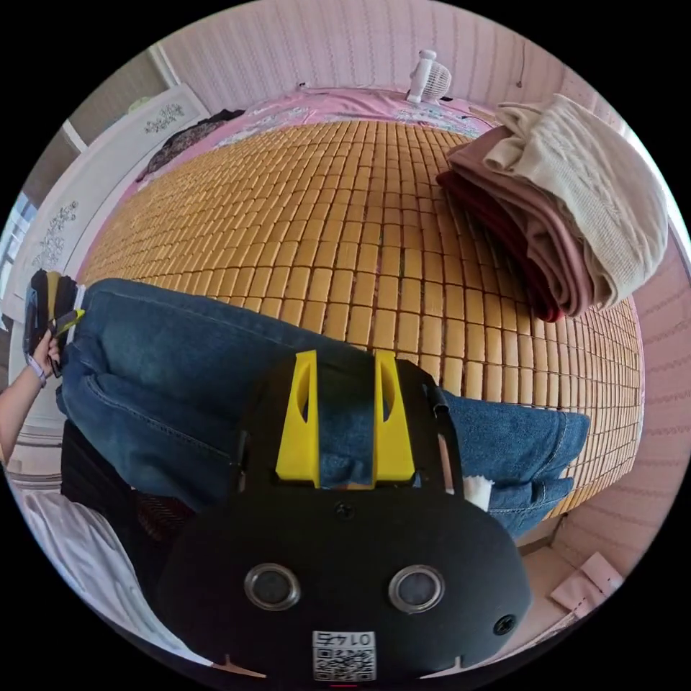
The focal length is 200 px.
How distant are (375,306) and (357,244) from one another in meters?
0.081

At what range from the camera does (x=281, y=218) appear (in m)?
0.232

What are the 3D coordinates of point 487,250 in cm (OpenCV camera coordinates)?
(17.5, -12.7, 19.8)

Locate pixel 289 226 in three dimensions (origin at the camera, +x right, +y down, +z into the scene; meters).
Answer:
(-0.076, -0.163, 0.226)

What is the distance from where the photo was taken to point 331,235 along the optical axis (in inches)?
8.50

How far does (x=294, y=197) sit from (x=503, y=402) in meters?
0.374

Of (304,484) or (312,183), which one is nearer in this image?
(304,484)

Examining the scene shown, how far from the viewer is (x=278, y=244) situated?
0.720 ft

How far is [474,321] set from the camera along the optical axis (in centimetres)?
18.1

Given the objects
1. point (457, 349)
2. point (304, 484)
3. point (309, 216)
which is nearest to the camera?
point (304, 484)

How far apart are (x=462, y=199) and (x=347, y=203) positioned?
0.505ft

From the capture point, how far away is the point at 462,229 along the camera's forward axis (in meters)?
0.209

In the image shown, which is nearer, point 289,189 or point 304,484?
point 304,484

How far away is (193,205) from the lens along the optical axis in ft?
0.927

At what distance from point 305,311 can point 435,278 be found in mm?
139

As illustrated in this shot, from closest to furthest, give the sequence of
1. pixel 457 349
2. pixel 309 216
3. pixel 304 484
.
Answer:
pixel 304 484, pixel 457 349, pixel 309 216

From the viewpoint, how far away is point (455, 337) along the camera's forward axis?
0.179 m

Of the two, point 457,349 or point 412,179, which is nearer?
point 457,349

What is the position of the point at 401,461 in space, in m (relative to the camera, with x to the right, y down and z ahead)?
(0.018, 0.037, 0.061)

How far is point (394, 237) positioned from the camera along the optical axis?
0.210 metres

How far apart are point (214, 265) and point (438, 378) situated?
0.303 meters

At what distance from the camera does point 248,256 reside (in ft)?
0.721
